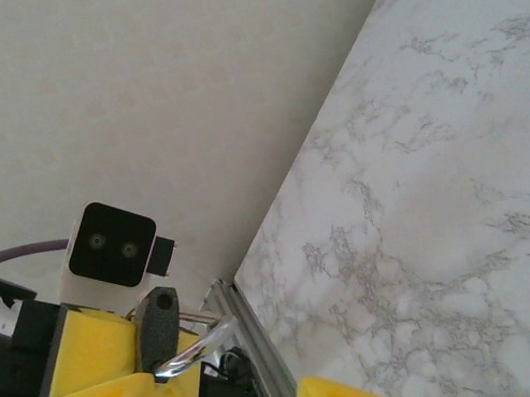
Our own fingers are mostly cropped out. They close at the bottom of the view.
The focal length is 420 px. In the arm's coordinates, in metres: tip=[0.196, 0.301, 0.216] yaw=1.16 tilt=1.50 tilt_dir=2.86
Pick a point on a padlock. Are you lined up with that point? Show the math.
Padlock: at (159, 326)
Spot straight below the gripper: right of the image
Gap right in the image ≈ -0.029 m
Gap up in the image ≈ 0.042 m
Image right, in the arm's axes = (cos(yaw), sin(yaw)) = (cos(1.16), sin(1.16)) = (0.399, 0.917)
Image up, in the arm's axes = (-sin(yaw), cos(yaw)) = (-0.917, 0.399)
Move = gap right * image right + gap up * image up = -0.029 * (0.399, 0.917) + 0.042 * (-0.917, 0.399) = (-0.050, -0.010) m
Goal = tip + move = (0.196, 0.301) + (-0.050, -0.010) = (0.146, 0.291) m
Distance to move = sqrt((-0.050)^2 + (-0.010)^2) = 0.051 m
Lined up (within 0.02 m)? 0.051 >= 0.02, so no
